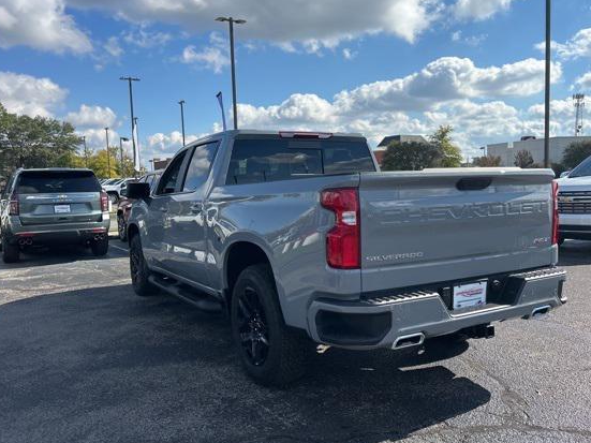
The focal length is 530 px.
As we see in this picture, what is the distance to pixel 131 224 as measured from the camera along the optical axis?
7.25m

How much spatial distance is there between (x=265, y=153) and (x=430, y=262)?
215cm

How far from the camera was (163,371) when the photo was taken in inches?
172

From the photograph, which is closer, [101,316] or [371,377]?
[371,377]

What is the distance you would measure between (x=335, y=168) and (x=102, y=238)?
278 inches

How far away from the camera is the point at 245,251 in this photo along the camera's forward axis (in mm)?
4278

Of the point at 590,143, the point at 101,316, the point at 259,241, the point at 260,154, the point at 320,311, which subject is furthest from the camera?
the point at 590,143

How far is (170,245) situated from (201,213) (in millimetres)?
1066

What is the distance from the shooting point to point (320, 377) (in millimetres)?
4134

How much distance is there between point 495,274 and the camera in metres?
3.69

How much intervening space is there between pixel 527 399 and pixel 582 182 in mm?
7050

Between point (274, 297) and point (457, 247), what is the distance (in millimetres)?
1280

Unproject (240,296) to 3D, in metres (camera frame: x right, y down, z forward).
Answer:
(-0.42, 0.58, 4.11)

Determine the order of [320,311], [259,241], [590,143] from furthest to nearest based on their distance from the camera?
[590,143] → [259,241] → [320,311]

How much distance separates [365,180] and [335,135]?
240 cm

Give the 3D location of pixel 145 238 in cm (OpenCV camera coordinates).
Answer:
(-187, 21, 661)

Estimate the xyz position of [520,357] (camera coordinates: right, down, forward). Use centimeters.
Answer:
(190, 115, 448)

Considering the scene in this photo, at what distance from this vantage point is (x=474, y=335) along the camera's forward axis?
3911mm

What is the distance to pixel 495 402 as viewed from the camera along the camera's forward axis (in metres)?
3.60

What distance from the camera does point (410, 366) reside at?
431cm

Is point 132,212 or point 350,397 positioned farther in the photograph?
point 132,212

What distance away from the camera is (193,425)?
339 cm

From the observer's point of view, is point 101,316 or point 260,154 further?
point 101,316
